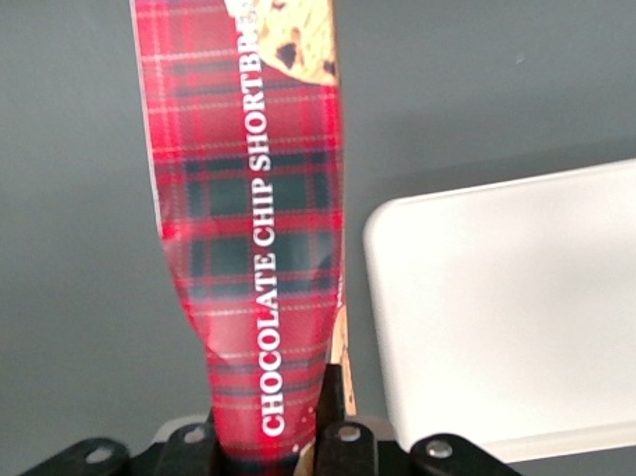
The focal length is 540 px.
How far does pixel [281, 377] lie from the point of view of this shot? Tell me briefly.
11.1 cm or so.
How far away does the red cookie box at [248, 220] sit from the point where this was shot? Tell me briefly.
Roughly 10.6 cm from the viewpoint.
